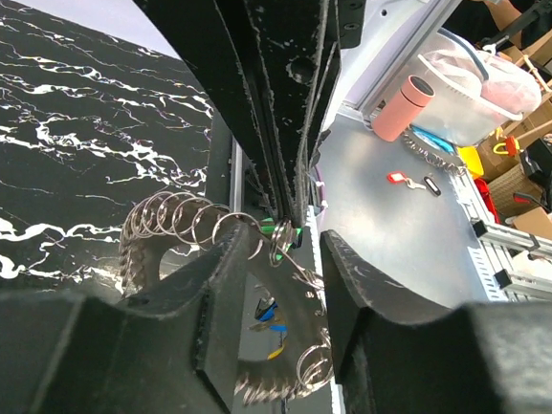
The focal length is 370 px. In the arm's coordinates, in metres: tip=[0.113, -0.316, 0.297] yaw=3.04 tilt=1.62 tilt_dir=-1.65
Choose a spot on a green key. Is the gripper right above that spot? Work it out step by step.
Green key: pixel (268, 230)
Spot straight below the gripper: (272, 254)
Gap right in the image: about -0.001 m
Gap up in the image: about 0.014 m
Image right, in the arm's axes = (cos(yaw), sin(yaw)) = (cos(3.04), sin(3.04)) = (-0.995, 0.101)
Image up, in the arm's axes = (-sin(yaw), cos(yaw)) = (-0.101, -0.995)
Move = gap right * image right + gap up * image up = -0.001 * (-0.995, 0.101) + 0.014 * (-0.101, -0.995) = (0.000, -0.014) m
Goal = tip + move = (0.113, -0.316) + (0.000, -0.014) = (0.113, -0.330) m
Length of the move = sqrt(0.000^2 + (-0.014)^2) = 0.014 m
Lined up (within 0.02 m)? 0.014 < 0.02, so yes
